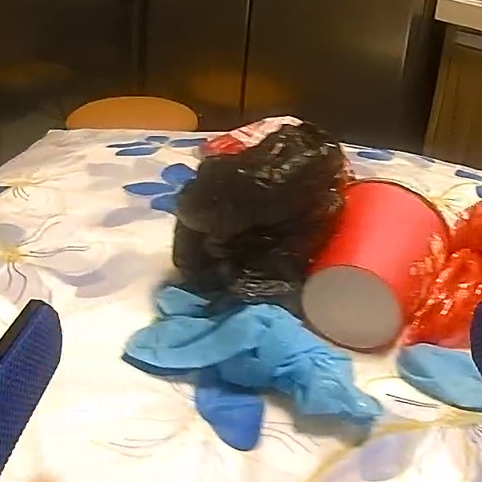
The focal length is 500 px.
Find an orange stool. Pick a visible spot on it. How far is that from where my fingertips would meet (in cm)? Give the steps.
Where the fingertips would meet: at (264, 300), depth ~ 13.1 cm
Orange stool: at (133, 111), depth ~ 110.4 cm
Forward = object depth - fingertip depth = 110.4 - 13.1 = 97.3 cm
Right of the fingertips ~ -30.4 cm
Down from the fingertips ~ -17.1 cm
Distance = sqrt(forward**2 + right**2 + down**2) = sqrt(97.3**2 + (-30.4)**2 + (-17.1)**2) = 103.4 cm
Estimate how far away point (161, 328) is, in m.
0.21
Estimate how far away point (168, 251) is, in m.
0.29
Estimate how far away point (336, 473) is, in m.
0.16
